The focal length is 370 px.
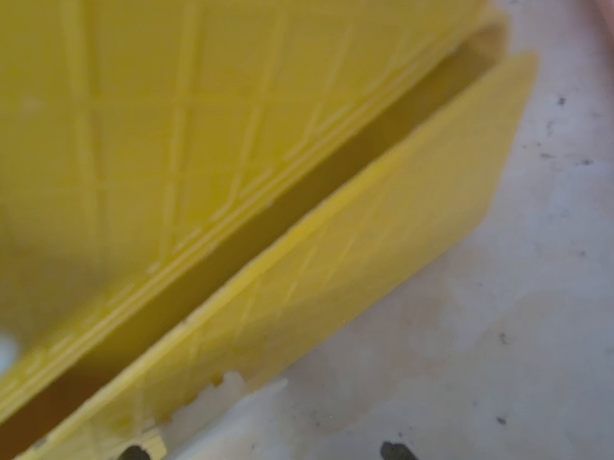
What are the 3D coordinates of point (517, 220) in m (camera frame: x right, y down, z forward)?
(0.063, -0.003, 0.119)

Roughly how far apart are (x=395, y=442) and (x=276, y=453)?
38 millimetres

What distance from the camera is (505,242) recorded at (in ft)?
0.387

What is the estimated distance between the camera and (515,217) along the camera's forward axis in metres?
0.119

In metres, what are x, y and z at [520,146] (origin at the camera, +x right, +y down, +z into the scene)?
(0.067, -0.025, 0.125)

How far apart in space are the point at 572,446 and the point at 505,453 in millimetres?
15

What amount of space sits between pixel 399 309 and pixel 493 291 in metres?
0.027

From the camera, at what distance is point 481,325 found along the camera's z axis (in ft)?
0.372

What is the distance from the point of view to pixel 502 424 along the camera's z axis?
10.5 cm

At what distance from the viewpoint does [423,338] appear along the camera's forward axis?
0.384ft

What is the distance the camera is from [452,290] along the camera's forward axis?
0.389 ft

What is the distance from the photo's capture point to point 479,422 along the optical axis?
0.106m

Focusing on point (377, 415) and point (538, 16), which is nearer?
point (377, 415)

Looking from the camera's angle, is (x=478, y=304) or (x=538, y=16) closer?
(x=478, y=304)

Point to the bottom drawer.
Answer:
(320, 244)

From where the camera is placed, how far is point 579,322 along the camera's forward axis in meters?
0.107

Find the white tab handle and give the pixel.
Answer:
(220, 399)

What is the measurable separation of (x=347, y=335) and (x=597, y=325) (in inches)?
2.62
